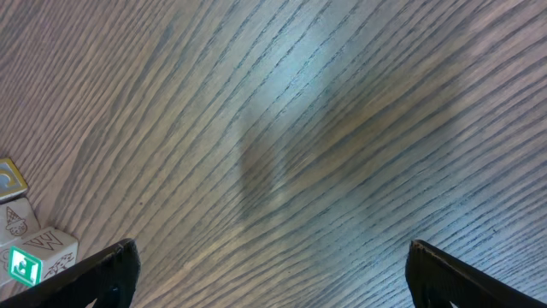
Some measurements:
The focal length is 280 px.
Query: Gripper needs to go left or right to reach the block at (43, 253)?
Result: For the block at (43, 253), it's left.
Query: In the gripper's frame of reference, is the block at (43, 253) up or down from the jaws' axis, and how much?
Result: Move 3.4 inches down.
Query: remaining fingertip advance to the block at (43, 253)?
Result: Roughly 3.4 inches.
